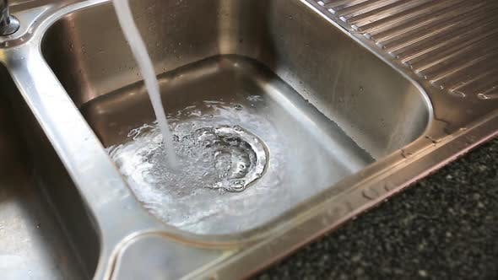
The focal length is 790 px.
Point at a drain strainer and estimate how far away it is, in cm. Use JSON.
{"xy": [235, 156], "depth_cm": 111.6}
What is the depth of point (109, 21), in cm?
112.2
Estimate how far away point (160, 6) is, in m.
1.159
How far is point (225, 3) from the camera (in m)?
1.219
